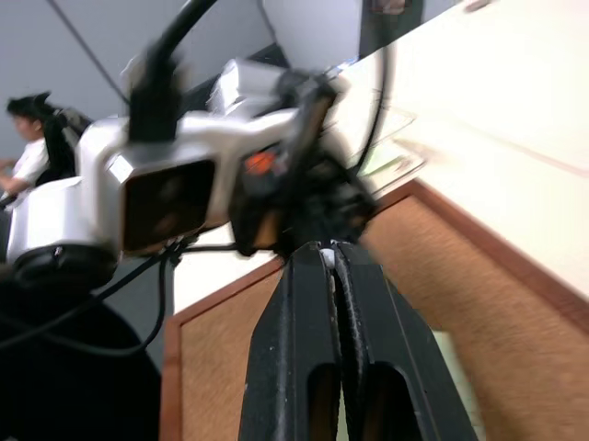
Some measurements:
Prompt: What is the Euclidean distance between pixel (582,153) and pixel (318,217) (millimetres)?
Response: Approx. 276 mm.

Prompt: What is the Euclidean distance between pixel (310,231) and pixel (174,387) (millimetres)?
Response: Approx. 222 mm.

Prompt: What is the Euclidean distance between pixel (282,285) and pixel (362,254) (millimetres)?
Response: Approx. 22 mm.

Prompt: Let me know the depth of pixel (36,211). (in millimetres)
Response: Approx. 218 mm.

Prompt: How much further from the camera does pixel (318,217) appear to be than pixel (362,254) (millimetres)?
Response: Approx. 61 mm.

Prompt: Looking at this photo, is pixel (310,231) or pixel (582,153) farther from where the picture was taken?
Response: Pixel (582,153).

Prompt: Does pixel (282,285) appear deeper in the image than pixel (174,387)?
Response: Nope.

